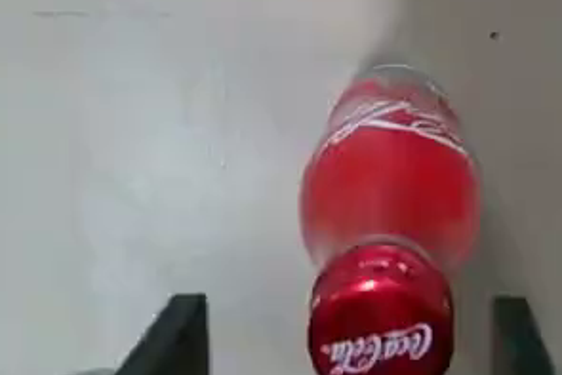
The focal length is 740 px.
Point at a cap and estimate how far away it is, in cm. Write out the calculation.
Position in the image: (381, 301)
Edge pixels: (309, 325), (452, 325)
Size in pixels = 452 − 309 = 143 px
Physical size ≈ 2.6 cm
Depth = focal length × physical size ÷ size in pixels = 740 × 2.6 ÷ 143 = 13.5 cm
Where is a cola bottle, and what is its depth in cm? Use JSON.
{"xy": [391, 200], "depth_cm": 17.7}
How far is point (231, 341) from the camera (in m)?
0.337
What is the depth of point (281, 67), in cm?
31.4
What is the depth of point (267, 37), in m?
0.312
